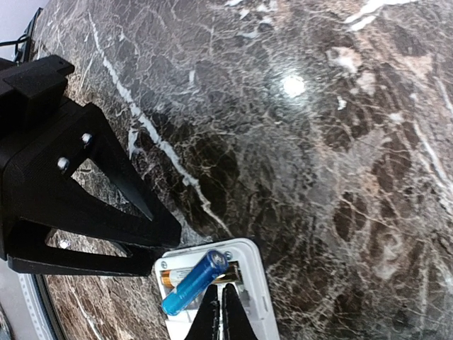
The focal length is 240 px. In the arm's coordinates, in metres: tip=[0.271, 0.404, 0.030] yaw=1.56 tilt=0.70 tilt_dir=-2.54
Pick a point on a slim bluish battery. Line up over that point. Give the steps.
Slim bluish battery: pixel (213, 265)
Going straight down, the gripper lands at: (236, 281)
Offset right in the image ≈ -0.002 m
Offset up in the image ≈ 0.013 m
Image right, in the arm's axes = (cos(yaw), sin(yaw)) = (cos(1.56), sin(1.56)) = (0.011, 1.000)
Image up, in the arm's axes = (-sin(yaw), cos(yaw)) = (-1.000, 0.011)
Move = offset right × image right + offset up × image up = -0.002 × (0.011, 1.000) + 0.013 × (-1.000, 0.011) = (-0.013, -0.002) m
Target = tip + move = (0.271, 0.404) + (-0.013, -0.002) = (0.258, 0.402) m
Length of the move = √((-0.013)² + (-0.002)²) = 0.013 m
Lined up already (within 0.02 m)? 0.013 < 0.02, so yes
